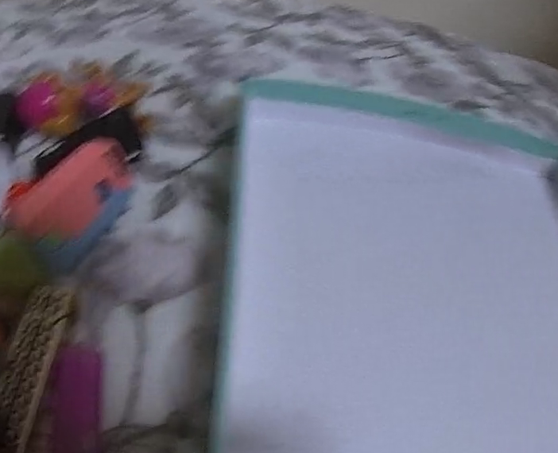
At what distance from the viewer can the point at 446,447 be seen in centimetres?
19.0

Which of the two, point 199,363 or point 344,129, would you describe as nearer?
point 199,363

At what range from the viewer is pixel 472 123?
1.023 ft

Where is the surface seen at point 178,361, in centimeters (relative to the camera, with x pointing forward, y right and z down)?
(20.3, -4.3, 5.8)

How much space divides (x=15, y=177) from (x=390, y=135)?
0.779ft

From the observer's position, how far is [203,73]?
0.351m

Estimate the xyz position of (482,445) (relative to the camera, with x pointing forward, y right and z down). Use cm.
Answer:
(19.3, 9.7, 8.8)

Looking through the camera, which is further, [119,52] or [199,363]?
[119,52]

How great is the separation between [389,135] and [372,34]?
16.3 cm

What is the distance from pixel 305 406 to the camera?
194 millimetres

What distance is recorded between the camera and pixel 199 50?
0.375 m

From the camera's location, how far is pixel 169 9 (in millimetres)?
428

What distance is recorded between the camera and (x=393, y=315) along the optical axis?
0.229 meters

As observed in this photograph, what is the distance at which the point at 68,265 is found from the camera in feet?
0.716

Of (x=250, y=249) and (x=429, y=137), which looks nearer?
(x=250, y=249)

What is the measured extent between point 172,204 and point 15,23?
0.323 meters

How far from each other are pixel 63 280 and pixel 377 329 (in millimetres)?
153

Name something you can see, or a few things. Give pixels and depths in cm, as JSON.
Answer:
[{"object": "teal-rimmed tray", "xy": [221, 381], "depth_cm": 17.0}]
